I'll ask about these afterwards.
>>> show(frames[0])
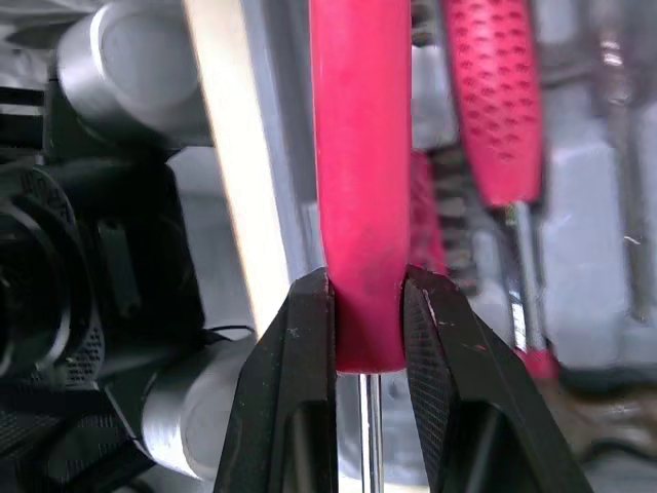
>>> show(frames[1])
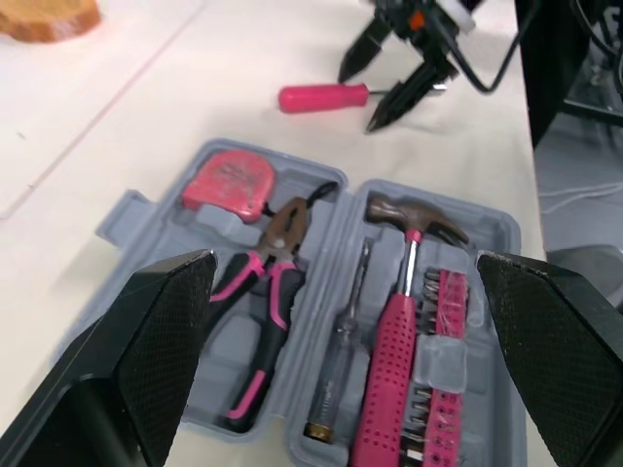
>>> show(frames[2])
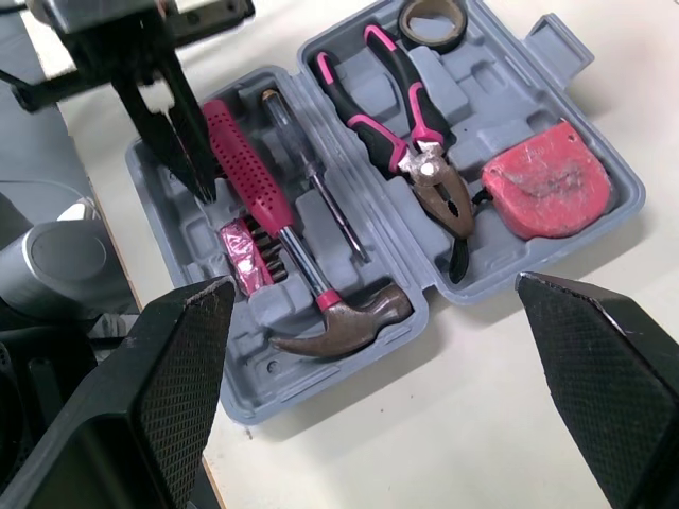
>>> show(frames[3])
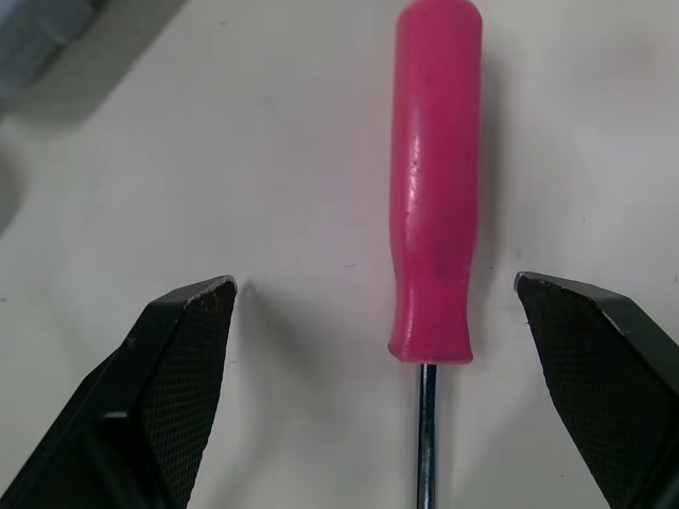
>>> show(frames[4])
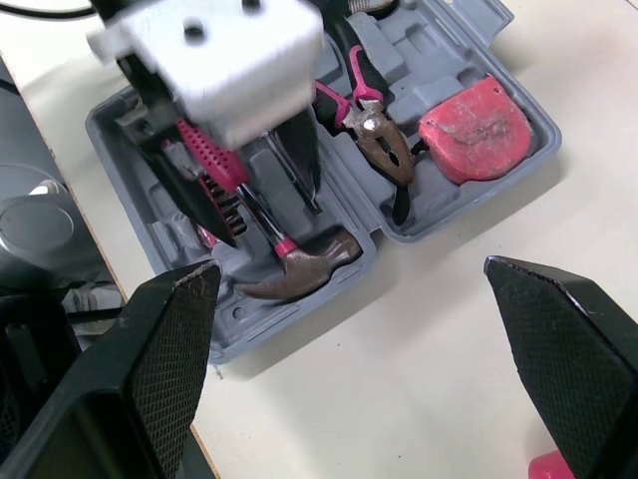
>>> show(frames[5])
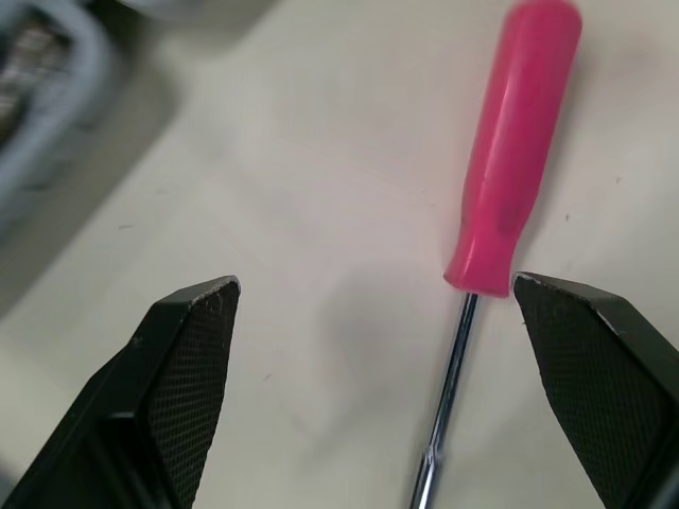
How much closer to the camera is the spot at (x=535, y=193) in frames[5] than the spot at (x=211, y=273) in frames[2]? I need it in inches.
5.0 inches
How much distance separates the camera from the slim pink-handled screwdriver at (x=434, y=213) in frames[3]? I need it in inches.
3.6 inches
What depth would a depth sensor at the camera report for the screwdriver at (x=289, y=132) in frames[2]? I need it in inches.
10.5 inches
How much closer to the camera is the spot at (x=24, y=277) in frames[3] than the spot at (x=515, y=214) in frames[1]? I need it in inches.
7.8 inches
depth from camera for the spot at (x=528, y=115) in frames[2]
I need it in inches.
9.6 inches
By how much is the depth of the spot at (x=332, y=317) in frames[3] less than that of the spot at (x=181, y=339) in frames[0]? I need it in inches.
6.5 inches
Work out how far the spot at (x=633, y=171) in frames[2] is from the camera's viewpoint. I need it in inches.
8.5 inches
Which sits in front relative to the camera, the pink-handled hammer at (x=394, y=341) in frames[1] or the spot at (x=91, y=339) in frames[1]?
the spot at (x=91, y=339) in frames[1]
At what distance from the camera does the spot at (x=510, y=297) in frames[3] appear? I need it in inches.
4.2 inches
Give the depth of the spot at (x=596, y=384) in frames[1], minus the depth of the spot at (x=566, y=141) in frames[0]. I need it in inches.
-2.1 inches
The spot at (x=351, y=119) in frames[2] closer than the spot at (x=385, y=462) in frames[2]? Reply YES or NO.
NO
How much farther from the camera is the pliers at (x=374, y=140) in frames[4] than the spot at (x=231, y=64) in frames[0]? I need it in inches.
3.5 inches
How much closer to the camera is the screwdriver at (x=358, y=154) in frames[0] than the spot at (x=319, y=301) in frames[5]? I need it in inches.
2.3 inches
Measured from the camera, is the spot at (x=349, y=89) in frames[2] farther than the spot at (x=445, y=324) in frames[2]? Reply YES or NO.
YES
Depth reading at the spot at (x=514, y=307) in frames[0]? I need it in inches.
4.8 inches
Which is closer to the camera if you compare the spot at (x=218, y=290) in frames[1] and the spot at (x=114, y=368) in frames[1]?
the spot at (x=114, y=368) in frames[1]
